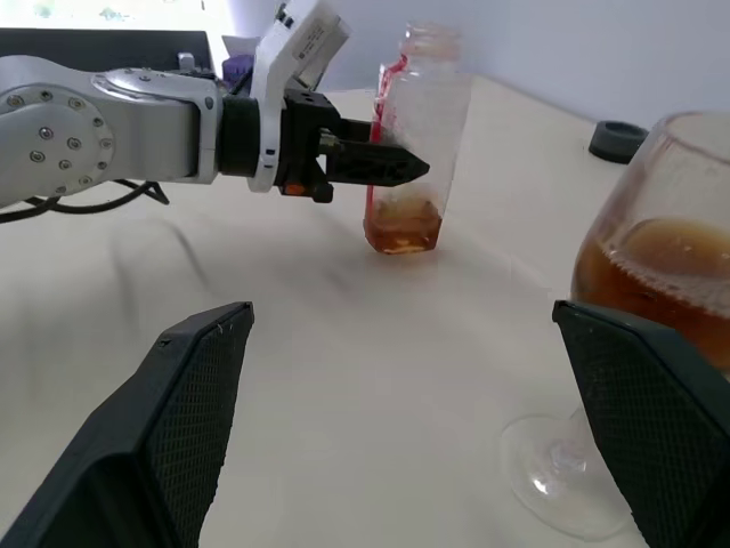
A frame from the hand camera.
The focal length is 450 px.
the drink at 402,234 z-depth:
35.8 cm
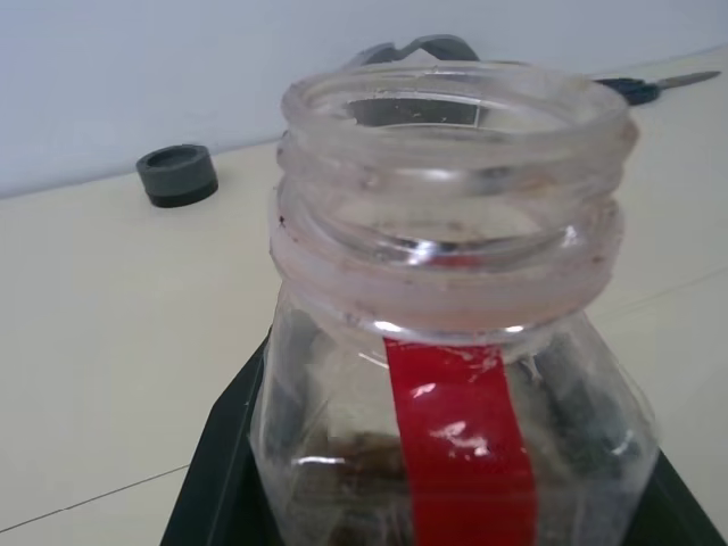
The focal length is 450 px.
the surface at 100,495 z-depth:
18.8 cm
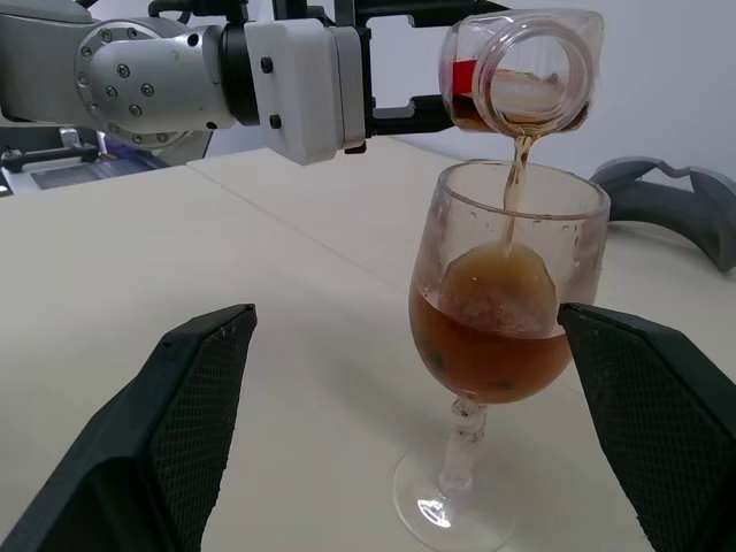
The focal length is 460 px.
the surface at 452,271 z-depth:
15.9 cm
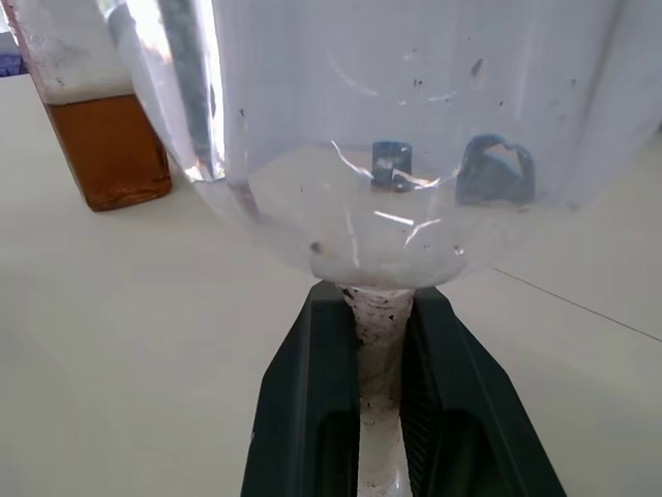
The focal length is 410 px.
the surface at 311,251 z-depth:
6.5 cm
